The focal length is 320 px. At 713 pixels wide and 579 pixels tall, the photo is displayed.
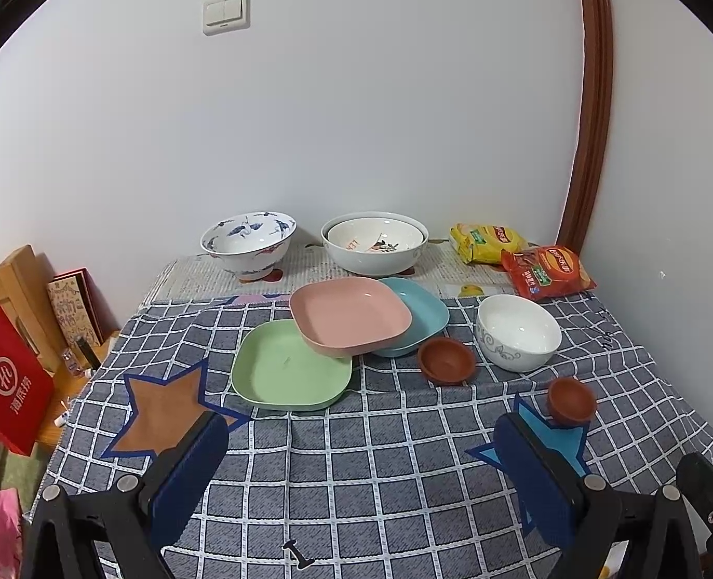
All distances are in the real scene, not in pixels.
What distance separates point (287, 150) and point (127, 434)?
560 mm

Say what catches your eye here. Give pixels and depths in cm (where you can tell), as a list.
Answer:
- red bag (1, 378)
- white bowl (518, 330): 41.8 cm
- pink square plate (348, 316): 42.7 cm
- blue-patterned bowl (247, 240): 63.1 cm
- wooden rack (25, 285)
- blue plate (421, 313): 47.3 cm

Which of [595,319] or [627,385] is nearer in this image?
[627,385]

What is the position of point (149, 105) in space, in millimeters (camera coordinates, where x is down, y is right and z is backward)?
(-398, -427, -482)

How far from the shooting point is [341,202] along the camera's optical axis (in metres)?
0.660

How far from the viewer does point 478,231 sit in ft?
2.048

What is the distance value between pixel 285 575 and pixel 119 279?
0.787m

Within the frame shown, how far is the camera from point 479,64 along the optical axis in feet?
1.691

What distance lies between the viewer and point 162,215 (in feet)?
2.006

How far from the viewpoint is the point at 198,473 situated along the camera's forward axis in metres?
0.076

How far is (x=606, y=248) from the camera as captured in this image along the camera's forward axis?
60.8 centimetres

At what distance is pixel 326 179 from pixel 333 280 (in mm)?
278

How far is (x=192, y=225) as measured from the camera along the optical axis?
2.087 feet

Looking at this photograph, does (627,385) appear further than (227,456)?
Yes

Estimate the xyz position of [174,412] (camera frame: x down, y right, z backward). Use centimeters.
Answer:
(13.8, -21.5, -31.1)

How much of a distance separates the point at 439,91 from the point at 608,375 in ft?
1.977

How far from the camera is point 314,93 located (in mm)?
535

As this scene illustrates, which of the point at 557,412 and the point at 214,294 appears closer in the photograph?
the point at 557,412
